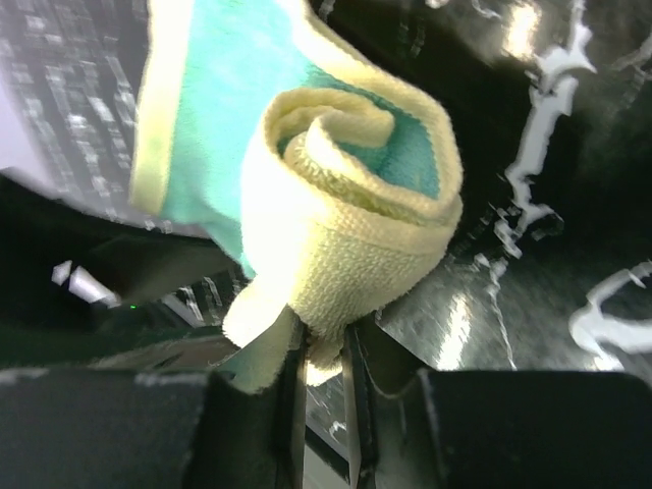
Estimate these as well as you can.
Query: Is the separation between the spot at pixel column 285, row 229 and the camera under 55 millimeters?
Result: no
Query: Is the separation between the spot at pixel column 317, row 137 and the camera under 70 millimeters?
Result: no
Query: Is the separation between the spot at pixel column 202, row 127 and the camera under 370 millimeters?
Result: yes
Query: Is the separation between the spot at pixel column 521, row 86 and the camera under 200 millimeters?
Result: yes
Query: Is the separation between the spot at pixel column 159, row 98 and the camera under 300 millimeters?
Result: yes
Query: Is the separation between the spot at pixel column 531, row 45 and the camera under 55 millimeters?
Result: no
